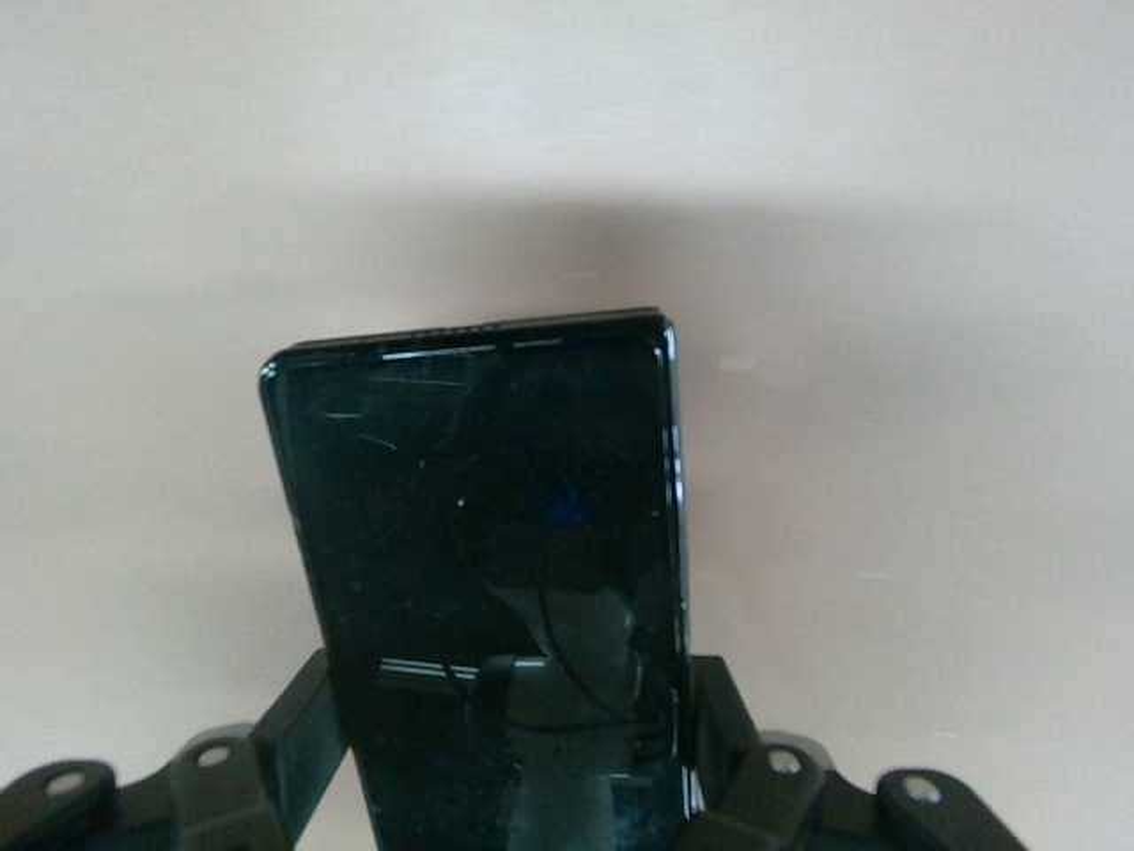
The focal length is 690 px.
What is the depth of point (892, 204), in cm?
19.8
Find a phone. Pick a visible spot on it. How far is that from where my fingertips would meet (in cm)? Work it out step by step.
Where the fingertips would meet: pixel (526, 678), depth ≈ 16.4 cm
Phone: pixel (482, 477), depth ≈ 11.9 cm
Ahead = object depth - fingertip depth = 11.9 - 16.4 = -4.5 cm
Right of the fingertips ≈ -0.5 cm
Down from the fingertips ≈ -5.1 cm
Straight-line distance = sqrt(ahead^2 + right^2 + down^2) = sqrt((-4.5)^2 + (-0.5)^2 + (-5.1)^2) = 6.8 cm
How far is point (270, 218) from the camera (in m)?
0.21
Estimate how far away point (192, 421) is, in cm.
23.1
